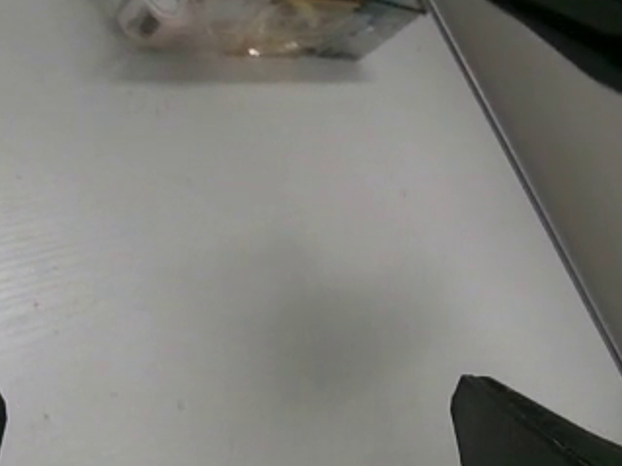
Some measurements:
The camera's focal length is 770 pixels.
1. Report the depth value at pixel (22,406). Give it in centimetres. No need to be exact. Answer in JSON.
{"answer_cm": 30}
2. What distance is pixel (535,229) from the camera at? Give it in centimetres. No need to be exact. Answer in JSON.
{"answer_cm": 68}
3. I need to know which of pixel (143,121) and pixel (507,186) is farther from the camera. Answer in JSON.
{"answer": "pixel (507,186)"}
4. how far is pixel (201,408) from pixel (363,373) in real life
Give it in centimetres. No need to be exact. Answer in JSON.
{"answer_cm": 12}
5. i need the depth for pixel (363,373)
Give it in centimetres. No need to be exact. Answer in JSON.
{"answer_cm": 45}
